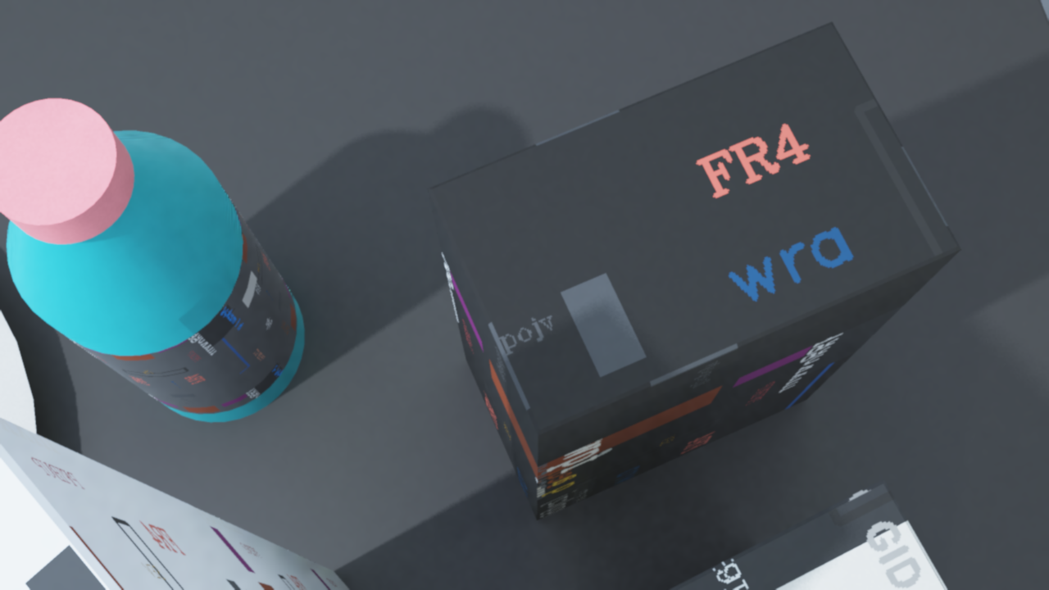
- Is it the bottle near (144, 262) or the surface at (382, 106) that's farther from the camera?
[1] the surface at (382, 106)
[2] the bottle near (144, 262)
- 1
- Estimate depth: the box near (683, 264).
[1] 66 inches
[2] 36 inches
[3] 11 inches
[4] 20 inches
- 3
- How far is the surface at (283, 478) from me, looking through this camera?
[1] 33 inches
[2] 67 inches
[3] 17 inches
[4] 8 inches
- 3
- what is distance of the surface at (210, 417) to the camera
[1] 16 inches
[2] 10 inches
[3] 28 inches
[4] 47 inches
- 1
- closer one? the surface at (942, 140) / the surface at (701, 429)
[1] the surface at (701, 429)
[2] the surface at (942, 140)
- 1
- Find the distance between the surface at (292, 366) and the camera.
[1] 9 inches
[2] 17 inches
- 2
